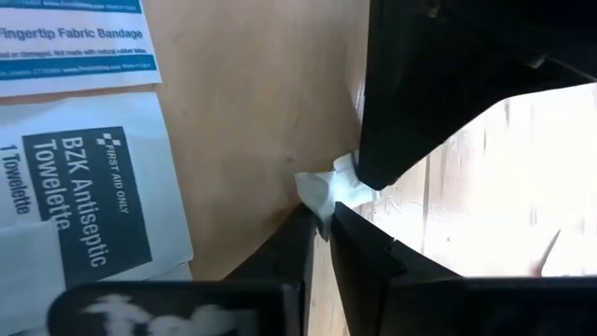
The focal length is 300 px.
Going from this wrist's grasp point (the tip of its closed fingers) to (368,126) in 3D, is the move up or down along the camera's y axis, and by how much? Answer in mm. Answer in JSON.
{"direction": "up", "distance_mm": 32}

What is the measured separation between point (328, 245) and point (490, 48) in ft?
0.247

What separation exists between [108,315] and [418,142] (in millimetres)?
91

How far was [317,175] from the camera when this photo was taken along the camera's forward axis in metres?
0.106

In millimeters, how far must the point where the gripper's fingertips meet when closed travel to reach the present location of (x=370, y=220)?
21

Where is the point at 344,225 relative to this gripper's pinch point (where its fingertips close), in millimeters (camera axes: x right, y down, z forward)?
(3, -2, -24)

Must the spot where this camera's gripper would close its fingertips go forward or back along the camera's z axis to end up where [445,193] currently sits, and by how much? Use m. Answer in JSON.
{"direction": "forward", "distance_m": 0.037}

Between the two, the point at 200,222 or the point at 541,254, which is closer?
the point at 200,222

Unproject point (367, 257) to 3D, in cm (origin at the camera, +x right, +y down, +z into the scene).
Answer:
(1.6, 2.0, 6.8)

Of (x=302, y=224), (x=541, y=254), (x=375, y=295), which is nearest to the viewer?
(x=375, y=295)

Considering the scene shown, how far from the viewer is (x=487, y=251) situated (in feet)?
0.539

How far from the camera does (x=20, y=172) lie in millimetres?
64

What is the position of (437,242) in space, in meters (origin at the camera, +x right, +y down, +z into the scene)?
(0.065, 0.035, 0.141)

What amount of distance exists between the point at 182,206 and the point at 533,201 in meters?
0.219

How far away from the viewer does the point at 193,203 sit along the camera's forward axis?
0.084m

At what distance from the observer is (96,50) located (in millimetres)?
73

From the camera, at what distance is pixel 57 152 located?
67 mm

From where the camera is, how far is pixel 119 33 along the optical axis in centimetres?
7.6

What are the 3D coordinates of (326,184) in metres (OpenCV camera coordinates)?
(0.010, 0.006, 0.107)

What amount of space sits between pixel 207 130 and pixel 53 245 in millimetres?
44

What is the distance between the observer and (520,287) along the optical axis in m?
0.036

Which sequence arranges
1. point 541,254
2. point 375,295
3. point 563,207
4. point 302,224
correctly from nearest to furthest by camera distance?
point 375,295 < point 302,224 < point 541,254 < point 563,207

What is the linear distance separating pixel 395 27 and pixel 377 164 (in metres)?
0.047

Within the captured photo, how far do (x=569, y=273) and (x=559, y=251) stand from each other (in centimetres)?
2.1

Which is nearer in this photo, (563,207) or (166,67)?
(166,67)

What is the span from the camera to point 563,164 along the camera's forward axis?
228 mm
